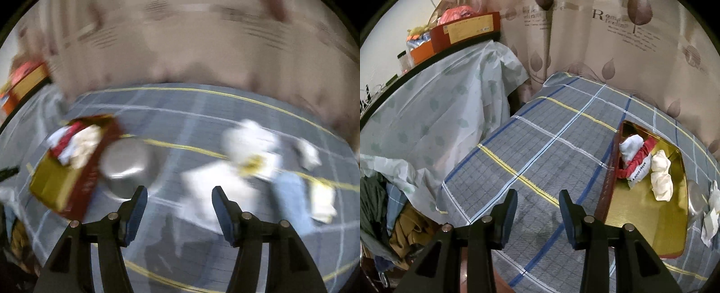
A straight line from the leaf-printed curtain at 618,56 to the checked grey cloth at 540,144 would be 16.6 inches long.
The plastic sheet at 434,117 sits 18.5 inches from the camera.
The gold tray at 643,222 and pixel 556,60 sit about 21.2 inches from each other.
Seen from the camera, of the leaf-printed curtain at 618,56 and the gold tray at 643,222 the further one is the leaf-printed curtain.
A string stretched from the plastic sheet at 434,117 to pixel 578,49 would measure 25.8 inches.
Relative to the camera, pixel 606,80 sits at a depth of 16.5 inches.
